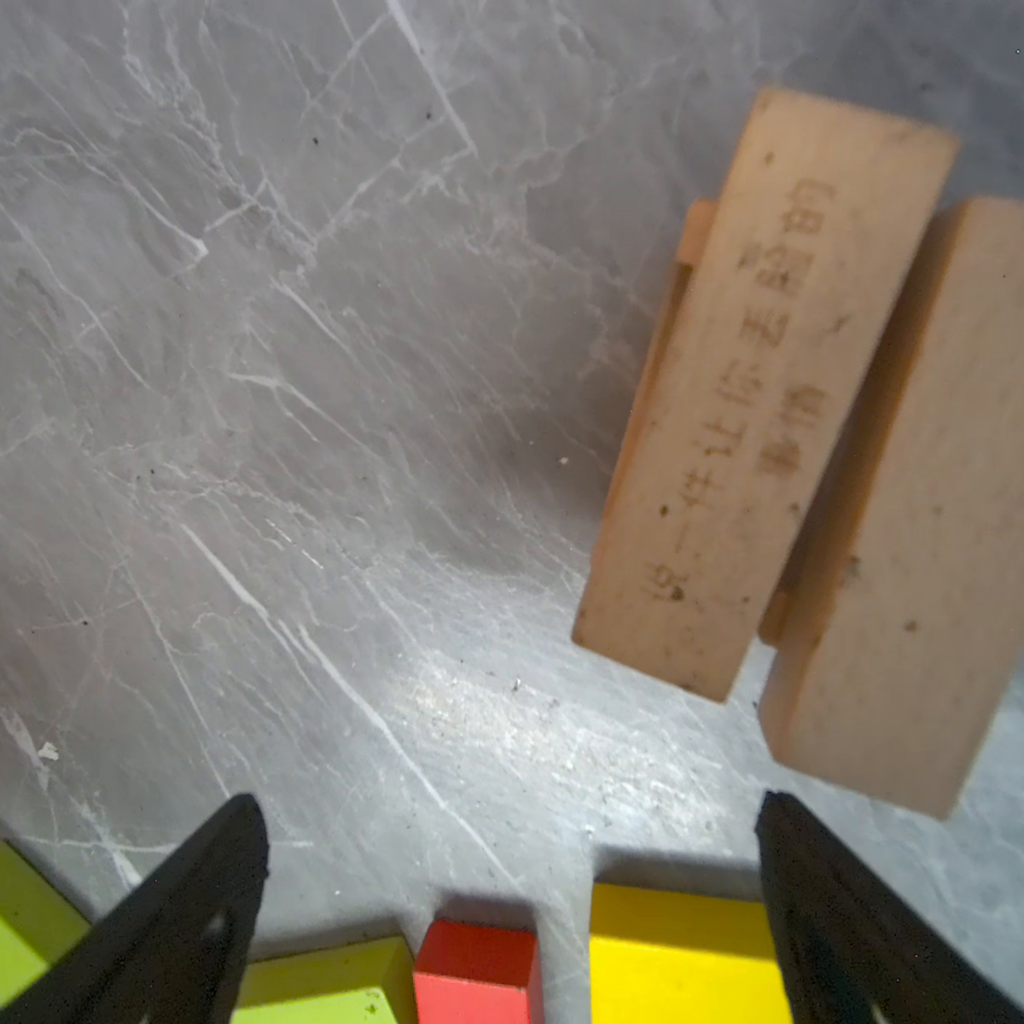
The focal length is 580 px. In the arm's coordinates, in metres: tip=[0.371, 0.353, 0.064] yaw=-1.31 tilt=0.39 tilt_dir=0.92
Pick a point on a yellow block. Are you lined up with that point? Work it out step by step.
Yellow block: pixel (685, 965)
Spot straight below the gripper: (550, 687)
Offset right in the image ≈ 0.033 m
Offset up in the image ≈ -0.051 m
Image right, in the arm's axes = (cos(yaw), sin(yaw)) = (cos(-1.31), sin(-1.31)) = (0.258, -0.966)
Image up, in the arm's axes = (-sin(yaw), cos(yaw)) = (0.966, 0.258)
Move = offset right × image right + offset up × image up = 0.033 × (0.258, -0.966) + (-0.051) × (0.966, 0.258) = (-0.041, -0.045) m
Target = tip + move = (0.371, 0.353) + (-0.041, -0.045) = (0.330, 0.308) m
Distance to move = √((-0.041)² + (-0.045)²) = 0.061 m
Lined up (within 0.02 m)? 0.061 ≥ 0.02, so no
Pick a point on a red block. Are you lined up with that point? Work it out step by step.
Red block: pixel (474, 965)
Spot straight below the gripper: (550, 687)
Offset right in the image ≈ -0.017 m
Offset up in the image ≈ -0.066 m
Image right, in the arm's axes = (cos(yaw), sin(yaw)) = (cos(-1.31), sin(-1.31)) = (0.258, -0.966)
Image up, in the arm's axes = (-sin(yaw), cos(yaw)) = (0.966, 0.258)
Move = offset right × image right + offset up × image up = -0.017 × (0.258, -0.966) + (-0.066) × (0.966, 0.258) = (-0.068, -0.001) m
Target = tip + move = (0.371, 0.353) + (-0.068, -0.001) = (0.303, 0.352) m
Distance to move = √((-0.068)² + (-0.001)²) = 0.068 m
Lined up (within 0.02 m)? 0.068 ≥ 0.02, so no
